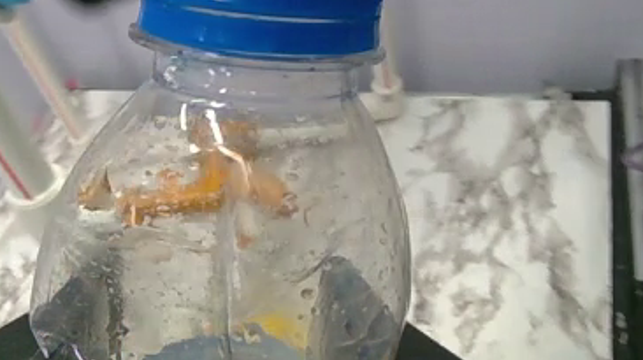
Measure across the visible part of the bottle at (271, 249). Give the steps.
True size: about 5.0 cm
Edge pixels: (43, 249), (408, 249)
Apparent size = 408 - 43 = 365 px
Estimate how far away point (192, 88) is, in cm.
8.0
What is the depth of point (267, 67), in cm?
7.8
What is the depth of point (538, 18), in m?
0.76
